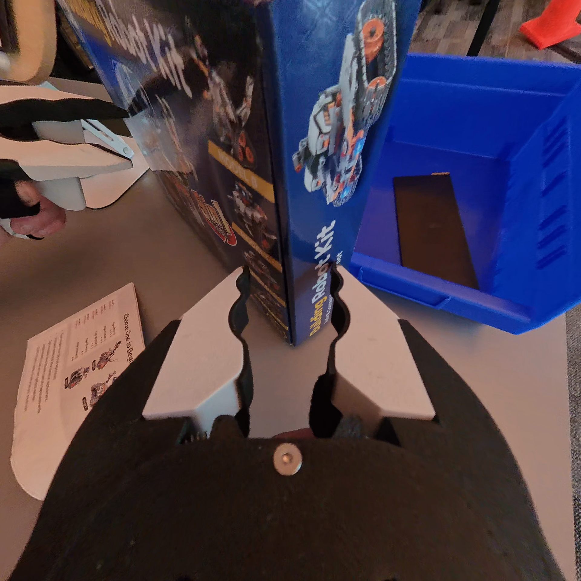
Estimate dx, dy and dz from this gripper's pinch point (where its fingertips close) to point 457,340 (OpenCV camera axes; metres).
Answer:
(0.160, 0.063, 0.082)

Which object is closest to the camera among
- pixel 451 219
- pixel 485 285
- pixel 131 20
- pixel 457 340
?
pixel 131 20

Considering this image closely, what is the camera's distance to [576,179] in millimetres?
206

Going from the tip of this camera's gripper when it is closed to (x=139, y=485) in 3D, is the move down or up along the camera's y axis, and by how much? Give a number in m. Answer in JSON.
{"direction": "down", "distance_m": 0.051}

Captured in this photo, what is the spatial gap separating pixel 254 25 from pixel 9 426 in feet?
1.225

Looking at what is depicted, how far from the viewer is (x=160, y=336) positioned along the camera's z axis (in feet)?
0.275

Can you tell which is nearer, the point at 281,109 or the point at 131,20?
the point at 281,109

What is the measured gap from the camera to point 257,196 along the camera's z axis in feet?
0.352

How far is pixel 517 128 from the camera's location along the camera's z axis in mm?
310

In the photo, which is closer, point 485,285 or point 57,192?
point 57,192

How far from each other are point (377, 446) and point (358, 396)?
0.052 feet

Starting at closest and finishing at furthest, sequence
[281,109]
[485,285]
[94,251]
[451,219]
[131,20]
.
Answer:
[281,109], [131,20], [485,285], [451,219], [94,251]

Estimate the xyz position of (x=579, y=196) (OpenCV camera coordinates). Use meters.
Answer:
(0.233, -0.075, 0.196)

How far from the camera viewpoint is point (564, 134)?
0.245 metres

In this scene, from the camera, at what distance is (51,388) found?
8.89 inches

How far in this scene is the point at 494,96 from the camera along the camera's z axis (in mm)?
298

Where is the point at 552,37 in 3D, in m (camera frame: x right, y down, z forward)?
(1.959, -1.894, 1.824)

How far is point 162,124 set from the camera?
6.13 inches

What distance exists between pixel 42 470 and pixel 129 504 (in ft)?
0.825

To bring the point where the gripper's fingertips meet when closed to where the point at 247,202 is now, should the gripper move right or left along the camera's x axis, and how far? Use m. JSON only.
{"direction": "left", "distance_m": 0.022}

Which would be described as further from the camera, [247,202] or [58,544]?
[247,202]

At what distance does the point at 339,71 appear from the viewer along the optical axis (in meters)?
0.074

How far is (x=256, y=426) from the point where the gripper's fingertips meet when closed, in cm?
15.3

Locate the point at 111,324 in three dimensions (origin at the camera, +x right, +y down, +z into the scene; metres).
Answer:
(-0.192, 0.037, 0.262)

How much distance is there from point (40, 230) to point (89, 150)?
120 mm

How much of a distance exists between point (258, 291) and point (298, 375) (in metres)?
0.092

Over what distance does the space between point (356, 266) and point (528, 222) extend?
0.595 ft
